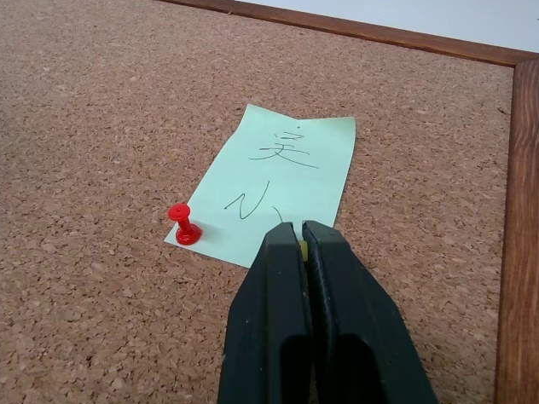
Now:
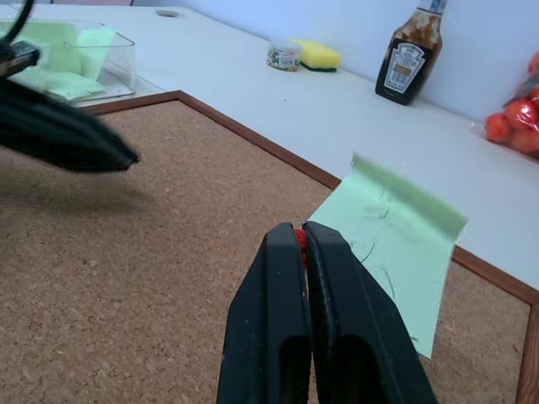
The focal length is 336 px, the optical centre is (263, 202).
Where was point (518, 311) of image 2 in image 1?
[499, 76]
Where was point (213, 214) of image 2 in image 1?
[111, 77]
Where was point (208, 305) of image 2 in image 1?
[117, 166]
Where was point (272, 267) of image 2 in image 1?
on the gripper
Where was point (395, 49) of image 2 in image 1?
out of view
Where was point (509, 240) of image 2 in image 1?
[480, 19]
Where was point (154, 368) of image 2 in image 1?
[55, 247]
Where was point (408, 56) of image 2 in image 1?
out of view
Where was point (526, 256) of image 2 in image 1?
[502, 29]
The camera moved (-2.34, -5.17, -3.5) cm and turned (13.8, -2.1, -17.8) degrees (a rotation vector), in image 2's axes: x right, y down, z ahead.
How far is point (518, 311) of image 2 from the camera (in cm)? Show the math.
Same point in image 1: (499, 76)
Lens distortion: small
With the camera's turn undone = (499, 76) rotated by (-13.8, 2.1, 17.8) degrees = (524, 237)
Disparity in y = 237 − 311 = -74 px
Pixels from centre = 237 − 202 = 35 px
Depth = (focal length × move down − pixels from centre × move ahead) ÷ disparity = (336 × (-5.17) − 35 × (-3.5)) ÷ (-74) = (-1737.12 − (-122.5)) ÷ (-74) = -1614.62 ÷ (-74) = 21.8 cm
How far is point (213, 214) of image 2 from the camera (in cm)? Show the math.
Same point in image 1: (111, 77)
Lens distortion: small
With the camera's turn undone = (111, 77) rotated by (-13.8, 2.1, 17.8) degrees = (165, 128)
Disparity in y = 128 − 214 = -86 px
Pixels from centre = 128 − 202 = -74 px
Depth = (focal length × move down − pixels from centre × move ahead) ÷ disparity = (336 × (-5.17) − (-74) × (-3.5)) ÷ (-86) = (-1737.12 − 259) ÷ (-86) = -1996.12 ÷ (-86) = 23.2 cm
